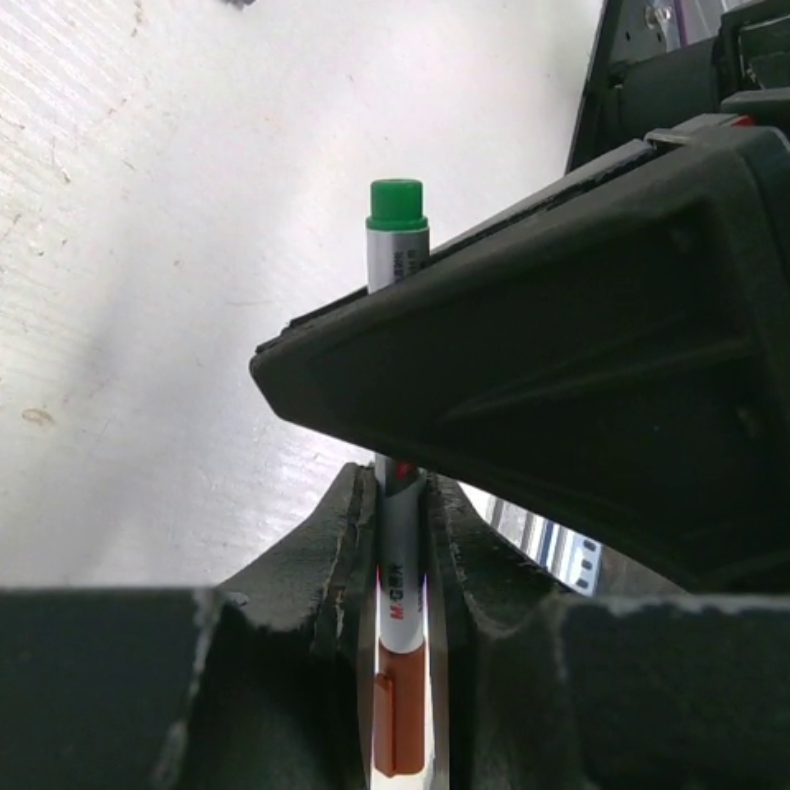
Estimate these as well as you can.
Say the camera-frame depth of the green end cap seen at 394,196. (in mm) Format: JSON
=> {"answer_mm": 104}
